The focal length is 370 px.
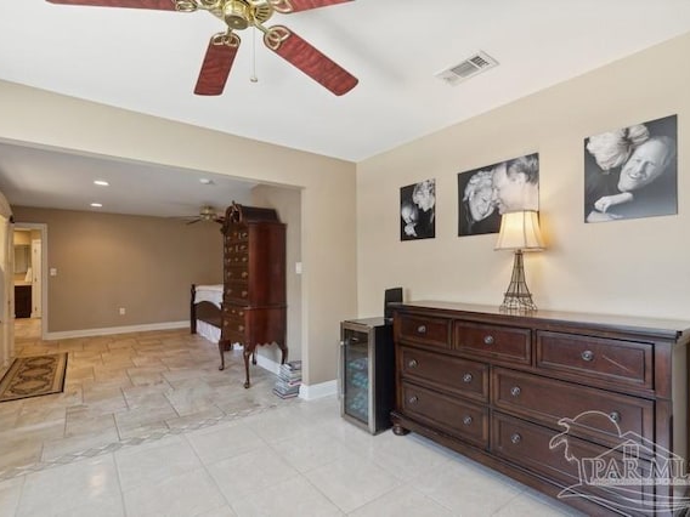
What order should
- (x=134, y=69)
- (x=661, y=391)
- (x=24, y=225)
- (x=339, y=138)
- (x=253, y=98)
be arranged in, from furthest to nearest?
(x=24, y=225) > (x=339, y=138) > (x=253, y=98) > (x=134, y=69) > (x=661, y=391)

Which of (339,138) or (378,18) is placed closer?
(378,18)

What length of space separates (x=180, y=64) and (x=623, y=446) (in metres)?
2.96

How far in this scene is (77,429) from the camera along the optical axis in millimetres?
2854

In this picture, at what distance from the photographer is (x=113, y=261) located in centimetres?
694

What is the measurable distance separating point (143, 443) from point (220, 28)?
2753 millimetres

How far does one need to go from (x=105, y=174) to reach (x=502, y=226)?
4262 millimetres

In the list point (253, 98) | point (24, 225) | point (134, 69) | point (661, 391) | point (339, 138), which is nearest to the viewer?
point (661, 391)

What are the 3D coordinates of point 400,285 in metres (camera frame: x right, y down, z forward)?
(0.51, 0.26, 3.45)

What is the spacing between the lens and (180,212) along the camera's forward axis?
6.95 metres

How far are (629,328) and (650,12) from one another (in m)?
1.46

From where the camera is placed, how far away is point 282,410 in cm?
327

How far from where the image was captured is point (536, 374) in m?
2.01

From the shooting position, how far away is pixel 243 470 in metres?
2.30

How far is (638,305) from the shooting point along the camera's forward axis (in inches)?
79.4

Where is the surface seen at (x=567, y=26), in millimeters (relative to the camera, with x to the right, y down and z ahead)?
(1075, -1123, 1801)

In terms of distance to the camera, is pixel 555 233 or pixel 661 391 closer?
pixel 661 391

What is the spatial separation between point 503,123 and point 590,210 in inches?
34.4

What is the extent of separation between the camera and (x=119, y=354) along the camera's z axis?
5248 mm

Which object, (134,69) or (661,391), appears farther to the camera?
(134,69)

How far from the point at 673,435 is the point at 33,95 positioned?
12.7 ft

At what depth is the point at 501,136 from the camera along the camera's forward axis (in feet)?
8.73

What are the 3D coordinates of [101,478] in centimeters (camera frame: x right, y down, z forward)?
(-148, 134, 218)
